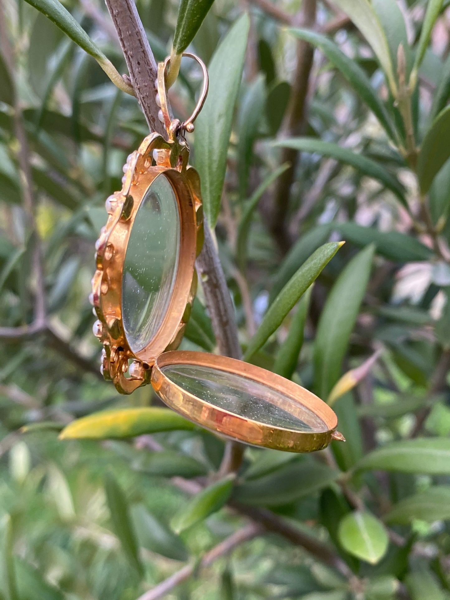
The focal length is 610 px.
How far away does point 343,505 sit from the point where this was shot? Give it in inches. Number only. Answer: 4.7
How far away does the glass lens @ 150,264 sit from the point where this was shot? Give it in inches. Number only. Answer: 3.3
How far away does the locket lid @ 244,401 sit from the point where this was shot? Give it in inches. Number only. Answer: 3.3
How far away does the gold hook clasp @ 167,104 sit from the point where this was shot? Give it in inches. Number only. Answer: 2.9
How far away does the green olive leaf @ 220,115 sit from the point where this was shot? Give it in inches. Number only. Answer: 3.6
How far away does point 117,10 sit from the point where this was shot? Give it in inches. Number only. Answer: 2.8
